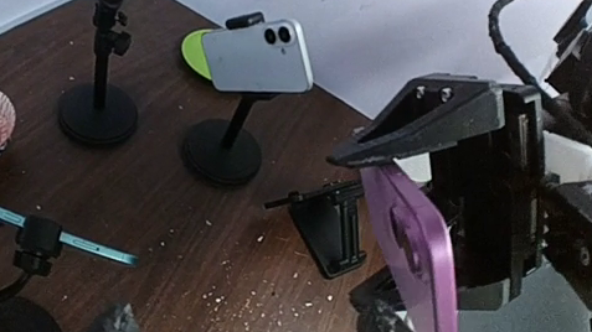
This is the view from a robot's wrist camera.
With equal real widths, which would appear narrower in the image: the silver phone at 256,58 or the purple phone at 408,224? Answer: the silver phone
If this photo were printed mirror-reversed across a two-page spread, which page would the purple phone at 408,224 be on, right or left? Answer: left
Would the silver phone at 256,58 lead if the silver phone at 256,58 and the purple phone at 408,224 got reeled in toward the camera together? Answer: no
With y pointing up, when moving the mouse from the purple phone at 408,224 to the silver phone at 256,58, is the vertical offset negative or positive? Answer: positive
Suppose the purple phone at 408,224 gets towed away from the silver phone at 256,58. Which side of the purple phone at 408,224 is at the back, left or right? Answer: left
